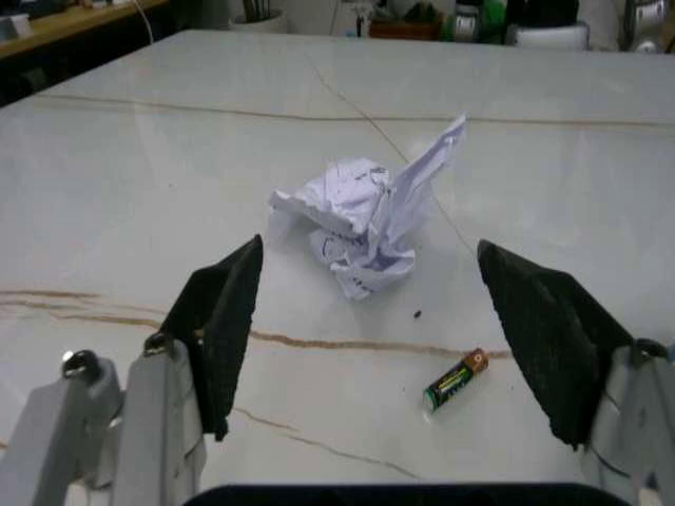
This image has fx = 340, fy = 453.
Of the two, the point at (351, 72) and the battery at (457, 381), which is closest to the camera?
the battery at (457, 381)
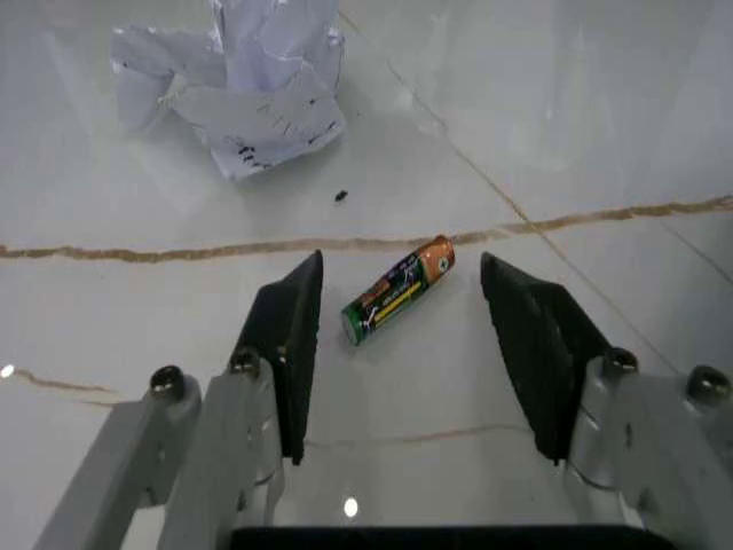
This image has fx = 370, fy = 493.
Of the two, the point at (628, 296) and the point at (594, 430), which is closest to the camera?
the point at (594, 430)
